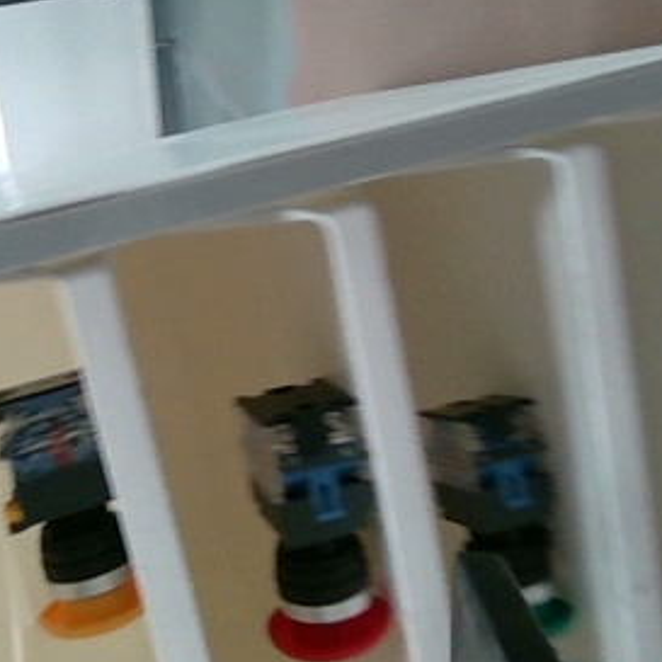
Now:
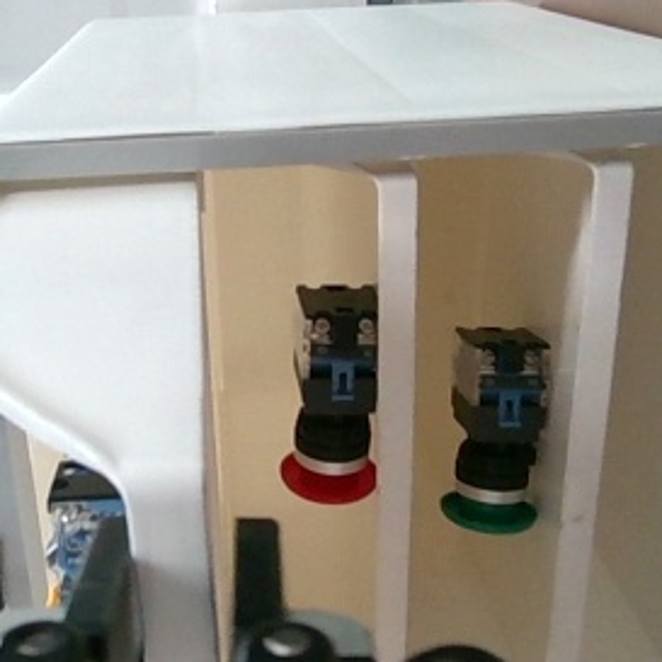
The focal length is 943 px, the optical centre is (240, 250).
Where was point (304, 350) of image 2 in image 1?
[269, 468]
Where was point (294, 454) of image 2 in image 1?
[282, 608]
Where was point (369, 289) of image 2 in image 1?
[321, 380]
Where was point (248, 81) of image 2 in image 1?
[128, 165]
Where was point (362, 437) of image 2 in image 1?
[359, 564]
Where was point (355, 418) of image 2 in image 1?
[347, 540]
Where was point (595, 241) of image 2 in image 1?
[577, 244]
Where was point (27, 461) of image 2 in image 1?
out of view
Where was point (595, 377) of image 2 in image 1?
[616, 405]
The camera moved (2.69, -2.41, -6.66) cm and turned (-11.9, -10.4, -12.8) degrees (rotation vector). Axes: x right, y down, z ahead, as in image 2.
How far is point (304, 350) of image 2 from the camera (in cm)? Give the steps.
In image 1: (269, 468)
Lens distortion: small
Without the rotation = (269, 468) rotated by (11.9, 10.4, 12.8) degrees = (412, 292)
Shift in x = 412 - 304 = 108 px
Pixels from centre = 412 - 240 = 172 px
Depth = (focal length * move right - pixels from centre * move ahead) / shift = (943 * 2.69 - 172 * (-6.66)) / 108 = (2536.67 - (-1145.52)) / 108 = 3682.19 / 108 = 34.1 cm
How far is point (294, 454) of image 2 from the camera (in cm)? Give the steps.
In image 1: (282, 608)
Lens distortion: small
Without the rotation = (282, 608) rotated by (11.9, 10.4, 12.8) degrees = (392, 422)
Shift in x = 392 - 294 = 98 px
Pixels from centre = 392 - 240 = 152 px
Depth = (focal length * move right - pixels from centre * move ahead) / shift = (943 * 2.69 - 152 * (-6.66)) / 98 = (2536.67 - (-1012.32)) / 98 = 3548.99 / 98 = 36.2 cm
